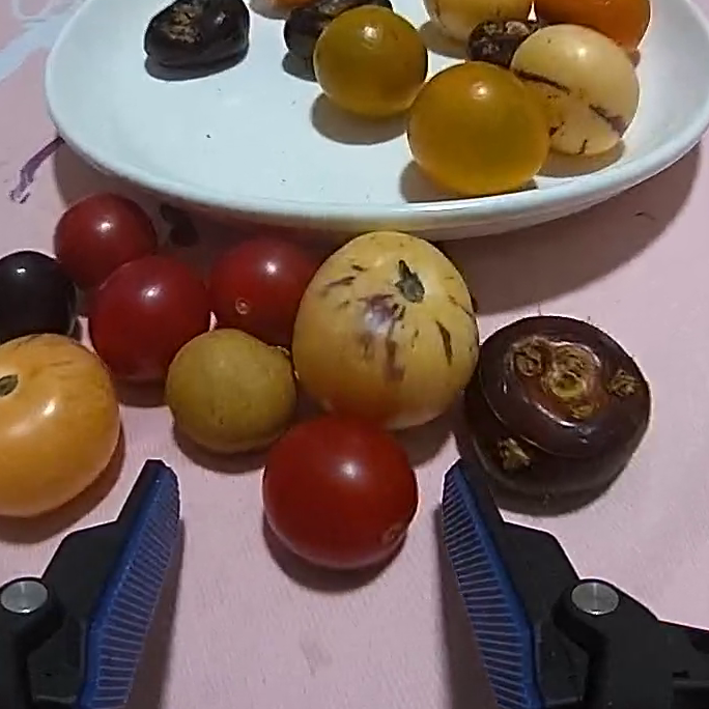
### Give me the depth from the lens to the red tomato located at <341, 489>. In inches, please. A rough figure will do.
4

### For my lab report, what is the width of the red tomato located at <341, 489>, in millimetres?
30

